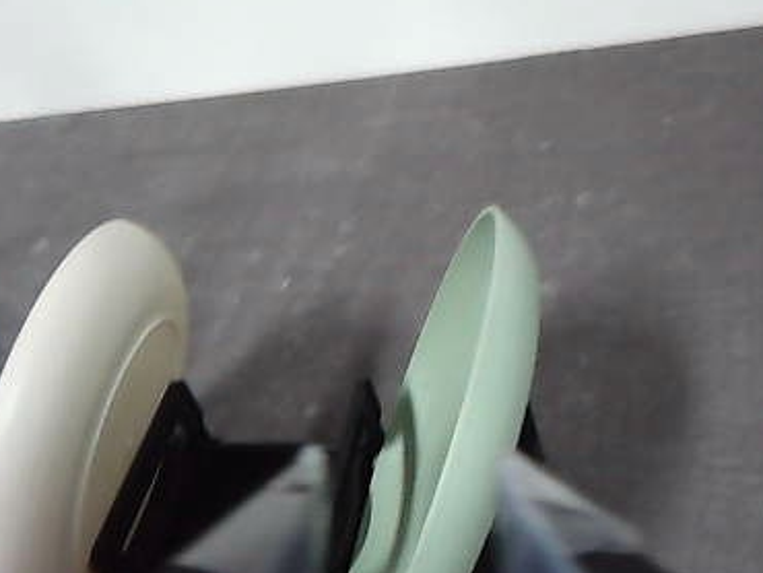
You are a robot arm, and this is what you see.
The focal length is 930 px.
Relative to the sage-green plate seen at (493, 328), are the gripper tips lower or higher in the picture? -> lower
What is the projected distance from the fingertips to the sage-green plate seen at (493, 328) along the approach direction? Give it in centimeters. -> 16.2 centimeters
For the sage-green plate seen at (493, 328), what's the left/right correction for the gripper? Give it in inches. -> 1.1 inches right
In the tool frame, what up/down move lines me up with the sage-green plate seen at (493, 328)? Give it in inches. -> 1.8 inches down
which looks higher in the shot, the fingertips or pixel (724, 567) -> the fingertips
